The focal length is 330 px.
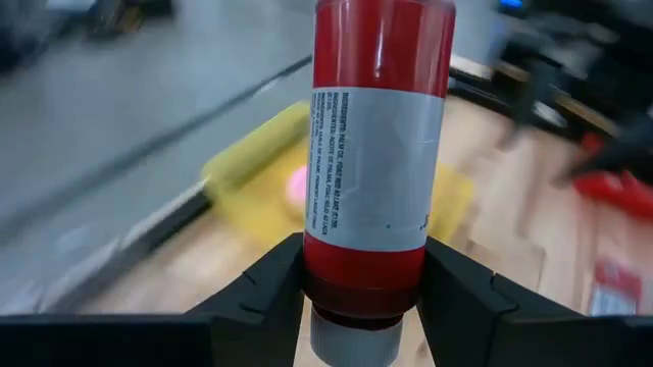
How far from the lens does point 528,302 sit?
61 mm

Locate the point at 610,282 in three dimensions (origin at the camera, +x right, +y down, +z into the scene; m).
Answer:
(0.317, 0.108, 0.368)

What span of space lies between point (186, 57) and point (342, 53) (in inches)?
108.79

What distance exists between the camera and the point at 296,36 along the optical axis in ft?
9.465

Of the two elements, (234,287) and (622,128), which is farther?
(622,128)

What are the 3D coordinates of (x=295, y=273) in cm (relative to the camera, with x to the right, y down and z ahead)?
(-0.8, 2.1, 8.1)

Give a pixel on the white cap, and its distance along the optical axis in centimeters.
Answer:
[354, 343], 8.4 centimeters

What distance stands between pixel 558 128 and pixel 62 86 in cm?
261.2

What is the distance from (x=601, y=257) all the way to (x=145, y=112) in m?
2.186

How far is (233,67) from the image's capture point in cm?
241.0

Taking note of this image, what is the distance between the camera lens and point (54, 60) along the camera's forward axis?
224.5cm

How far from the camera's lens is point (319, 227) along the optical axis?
3.21 inches

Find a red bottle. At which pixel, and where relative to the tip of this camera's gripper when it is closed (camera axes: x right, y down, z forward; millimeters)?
[377,153], offset (0, -26, -37)

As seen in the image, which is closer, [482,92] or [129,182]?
[482,92]

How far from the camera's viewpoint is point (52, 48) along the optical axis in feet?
7.725

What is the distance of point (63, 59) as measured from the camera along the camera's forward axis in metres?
2.267

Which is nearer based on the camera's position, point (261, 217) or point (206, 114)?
point (261, 217)

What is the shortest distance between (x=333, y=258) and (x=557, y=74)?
11.34 inches

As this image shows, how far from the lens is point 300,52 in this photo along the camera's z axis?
268.4cm
